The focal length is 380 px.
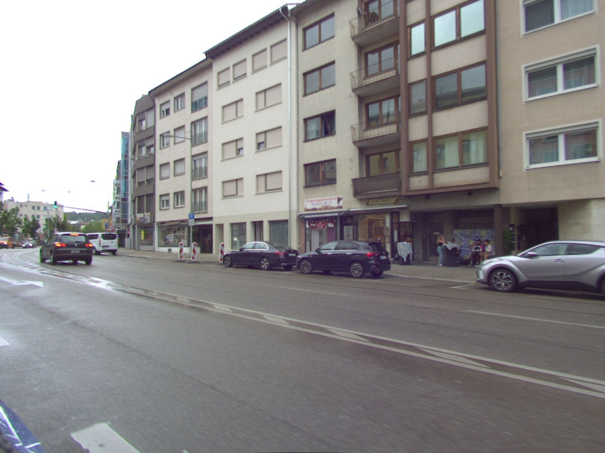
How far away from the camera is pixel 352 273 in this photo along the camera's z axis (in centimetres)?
1506

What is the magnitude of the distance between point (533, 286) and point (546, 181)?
679 centimetres

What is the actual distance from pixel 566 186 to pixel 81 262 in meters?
22.2

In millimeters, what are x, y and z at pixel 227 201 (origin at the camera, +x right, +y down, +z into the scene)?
(-5773, -1890, 29131)

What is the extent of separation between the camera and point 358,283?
44.6 ft

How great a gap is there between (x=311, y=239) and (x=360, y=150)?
6.35 m

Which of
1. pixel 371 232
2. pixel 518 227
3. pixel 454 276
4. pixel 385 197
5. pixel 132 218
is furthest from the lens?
pixel 132 218

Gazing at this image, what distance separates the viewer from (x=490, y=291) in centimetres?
1155

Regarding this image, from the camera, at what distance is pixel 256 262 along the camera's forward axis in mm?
18849

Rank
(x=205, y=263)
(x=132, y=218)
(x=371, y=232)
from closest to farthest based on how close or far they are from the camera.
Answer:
(x=371, y=232) → (x=205, y=263) → (x=132, y=218)

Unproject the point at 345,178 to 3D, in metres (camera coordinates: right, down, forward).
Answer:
(2.47, -2.74, 22.01)

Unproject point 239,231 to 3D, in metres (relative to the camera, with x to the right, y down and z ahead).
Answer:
(-4.75, 0.35, 28.33)

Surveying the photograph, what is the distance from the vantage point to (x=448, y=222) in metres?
19.7

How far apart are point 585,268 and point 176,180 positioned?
3175 cm

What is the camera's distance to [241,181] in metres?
28.3

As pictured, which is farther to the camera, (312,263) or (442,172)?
(442,172)

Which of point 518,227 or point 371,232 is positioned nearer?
point 518,227

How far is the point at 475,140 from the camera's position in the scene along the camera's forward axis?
17312 mm

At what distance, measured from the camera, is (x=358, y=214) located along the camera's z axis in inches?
840

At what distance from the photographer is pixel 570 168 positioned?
14.8 m

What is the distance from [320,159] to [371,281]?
1103 centimetres

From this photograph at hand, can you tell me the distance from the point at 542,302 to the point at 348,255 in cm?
683

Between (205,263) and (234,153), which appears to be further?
(234,153)
